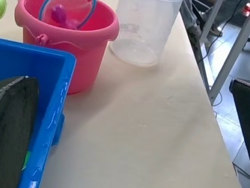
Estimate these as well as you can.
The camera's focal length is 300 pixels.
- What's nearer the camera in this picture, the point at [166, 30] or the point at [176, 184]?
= point at [176, 184]
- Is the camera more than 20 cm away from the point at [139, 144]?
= Yes.
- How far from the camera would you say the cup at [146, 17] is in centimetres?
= 38.0
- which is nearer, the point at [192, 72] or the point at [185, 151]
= point at [185, 151]
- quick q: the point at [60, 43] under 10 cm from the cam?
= No.
